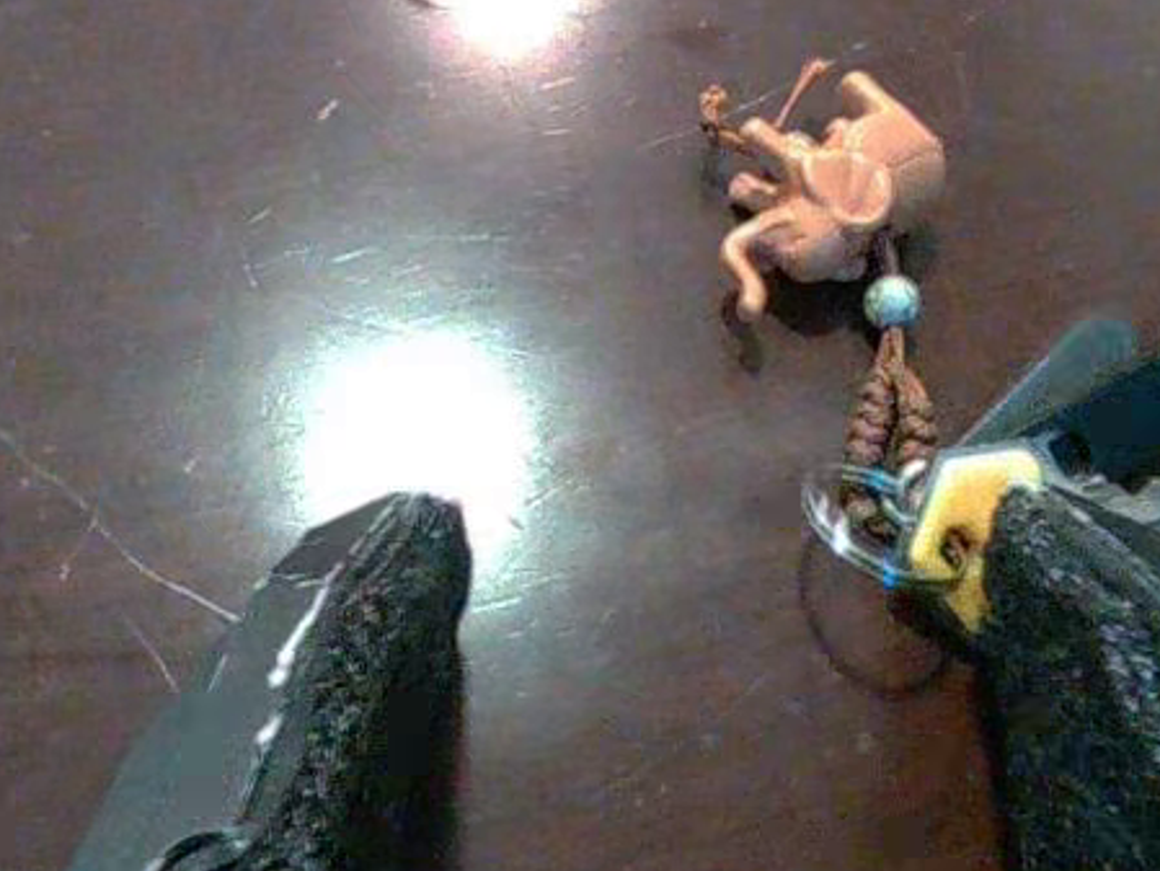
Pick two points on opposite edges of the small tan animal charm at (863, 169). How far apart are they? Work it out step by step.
Real size ≈ 2.8 cm
Endpoints: (732, 203), (942, 149)
Size in the image = sqrt((942 - 732)^2 + (203 - 149)^2) = 217 px
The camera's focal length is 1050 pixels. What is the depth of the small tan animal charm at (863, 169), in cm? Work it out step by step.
Distance = focal length * real size / size in the image = 1050 * 2.8 / 217 = 13.5 cm
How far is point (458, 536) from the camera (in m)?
0.11
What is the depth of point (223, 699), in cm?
7.6
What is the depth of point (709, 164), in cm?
15.2
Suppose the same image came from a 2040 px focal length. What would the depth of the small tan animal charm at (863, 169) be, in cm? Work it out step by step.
Distance = focal length * real size / size in the image = 2040 * 2.8 / 217 = 26.3 cm
